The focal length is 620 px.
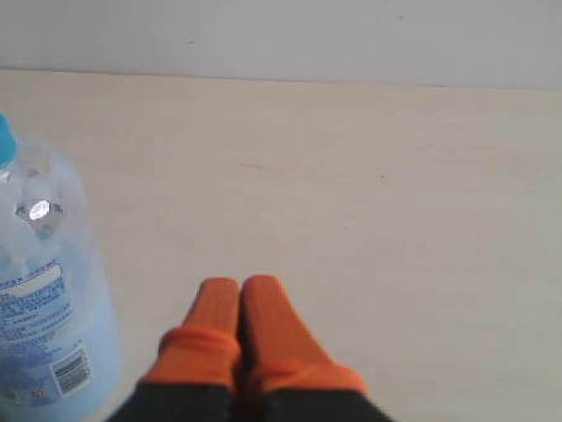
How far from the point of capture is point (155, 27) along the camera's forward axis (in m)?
0.623

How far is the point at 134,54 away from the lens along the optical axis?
0.649 m

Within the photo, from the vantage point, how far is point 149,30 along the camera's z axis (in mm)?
626

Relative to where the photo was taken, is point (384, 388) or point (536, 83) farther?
point (536, 83)

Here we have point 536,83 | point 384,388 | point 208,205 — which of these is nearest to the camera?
point 384,388

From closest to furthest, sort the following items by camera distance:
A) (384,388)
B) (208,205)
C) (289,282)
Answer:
(384,388)
(289,282)
(208,205)

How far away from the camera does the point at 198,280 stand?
0.477 m

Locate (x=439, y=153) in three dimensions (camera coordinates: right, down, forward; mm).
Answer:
(146, -55, 590)

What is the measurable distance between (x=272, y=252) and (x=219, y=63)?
252 millimetres

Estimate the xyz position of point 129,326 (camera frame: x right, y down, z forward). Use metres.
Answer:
(-0.108, 0.082, 0.447)

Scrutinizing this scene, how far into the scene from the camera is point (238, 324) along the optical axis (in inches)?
3.97

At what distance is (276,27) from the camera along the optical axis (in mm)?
618

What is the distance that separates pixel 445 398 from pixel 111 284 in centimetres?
24.6

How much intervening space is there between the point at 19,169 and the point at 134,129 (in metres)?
0.321

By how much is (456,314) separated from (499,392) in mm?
60

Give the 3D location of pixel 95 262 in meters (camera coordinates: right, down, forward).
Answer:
(-0.102, 0.029, 0.340)

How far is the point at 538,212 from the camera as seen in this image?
542mm

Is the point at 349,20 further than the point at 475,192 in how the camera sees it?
Yes

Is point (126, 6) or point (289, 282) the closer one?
point (289, 282)

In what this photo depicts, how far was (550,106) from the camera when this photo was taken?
2.121 feet

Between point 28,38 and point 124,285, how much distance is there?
331mm

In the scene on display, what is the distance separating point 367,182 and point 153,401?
19.40 inches

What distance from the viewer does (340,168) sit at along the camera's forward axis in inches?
22.49
